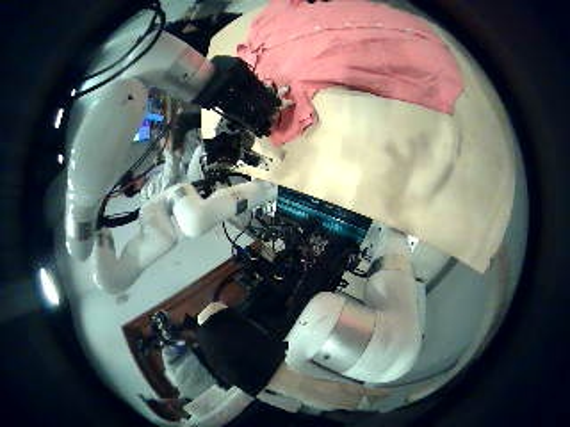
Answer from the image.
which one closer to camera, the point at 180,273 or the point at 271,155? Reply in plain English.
The point at 271,155.

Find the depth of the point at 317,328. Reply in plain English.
11.0 cm, roughly.

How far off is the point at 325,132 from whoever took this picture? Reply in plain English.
It's roughly 27.1 cm from the lens.

